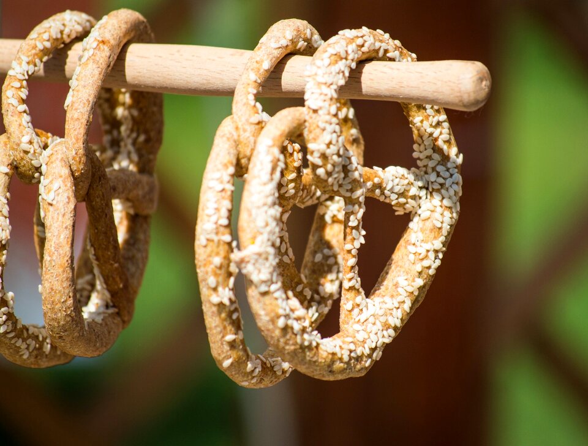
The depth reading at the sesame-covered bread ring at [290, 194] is 265 millimeters.
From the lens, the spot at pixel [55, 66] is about 305 millimeters away.
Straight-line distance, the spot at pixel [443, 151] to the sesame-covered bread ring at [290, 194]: 54 millimeters.
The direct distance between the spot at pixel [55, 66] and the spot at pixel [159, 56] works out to 41 millimeters.
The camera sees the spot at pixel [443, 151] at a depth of 287 millimeters.
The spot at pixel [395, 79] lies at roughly 259 millimeters from the camera.
